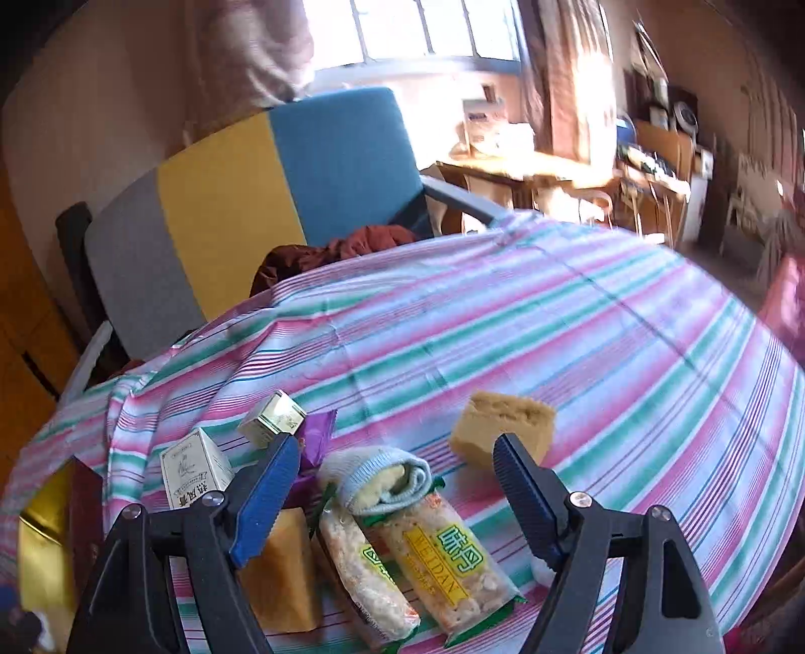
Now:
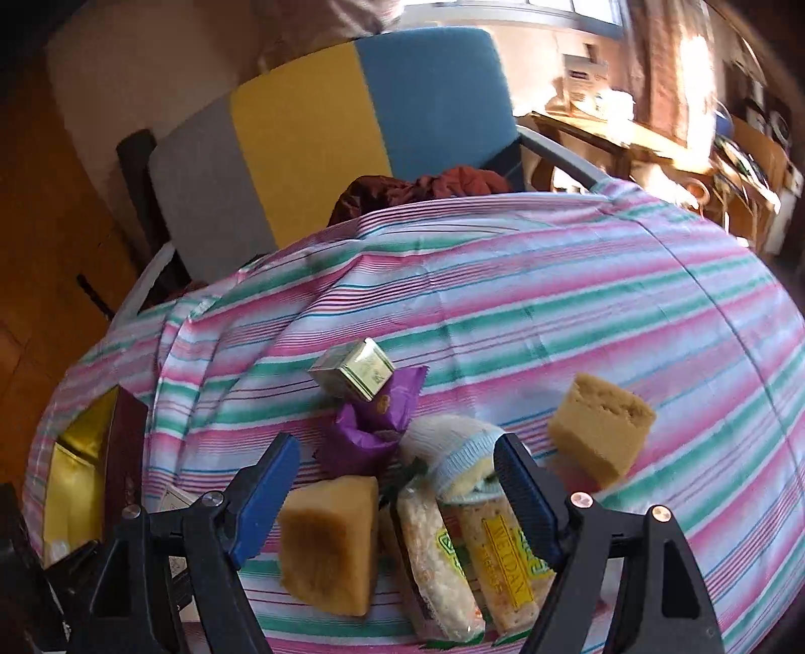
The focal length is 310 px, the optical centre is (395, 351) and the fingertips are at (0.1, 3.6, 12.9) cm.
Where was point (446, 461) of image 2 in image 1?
[348, 479]
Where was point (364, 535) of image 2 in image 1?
[297, 556]
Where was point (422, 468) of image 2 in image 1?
[333, 490]
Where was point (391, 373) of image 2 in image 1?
[303, 418]
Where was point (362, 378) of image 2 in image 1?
[277, 425]
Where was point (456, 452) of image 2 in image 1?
[356, 470]
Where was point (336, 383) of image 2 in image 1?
[262, 435]
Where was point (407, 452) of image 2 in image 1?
[322, 481]
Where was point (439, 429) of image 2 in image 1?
[346, 457]
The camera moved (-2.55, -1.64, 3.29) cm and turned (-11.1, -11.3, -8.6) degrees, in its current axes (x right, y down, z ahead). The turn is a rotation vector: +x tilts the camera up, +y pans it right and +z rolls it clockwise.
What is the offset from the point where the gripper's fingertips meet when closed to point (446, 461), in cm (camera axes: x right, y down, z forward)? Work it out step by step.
Match in image 1: (348, 479)
Lens distortion: small
Corrected for the turn = (348, 479) rotated by (11.1, 11.3, 8.6) degrees = (397, 409)
Parallax in y = 409 - 461 = -52 px
Pixels from centre = 409 - 351 = 58 px
Depth = (focal length * move down - pixels from centre * move ahead) / parallax = (310 * (-1.64) - 58 * 3.29) / (-52) = (-508.4 - 190.82) / (-52) = -699.22 / (-52) = 13.4 cm
Right of the camera ≈ 2.3 cm
Down from the camera ≈ 5.0 cm
From the fingertips = (right, down, depth) - fingertips = (2.3, 5.0, 13.4) - (0.1, 3.6, 12.9) = (2.2, 1.4, 0.5) cm
Is that point where the fingertips would close? maybe
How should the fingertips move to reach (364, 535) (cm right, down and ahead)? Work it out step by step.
Match in image 1: (297, 556)
Lens distortion: too large to triangulate
Depth by eye ≈ 13.2 cm
Right of the camera ≈ -1.5 cm
Down from the camera ≈ 9.0 cm
From the fingertips = (right, down, depth) - fingertips = (-1.5, 9.0, 13.2) - (0.1, 3.6, 12.9) = (-1.6, 5.4, 0.3) cm
Is that point where the fingertips would close? no
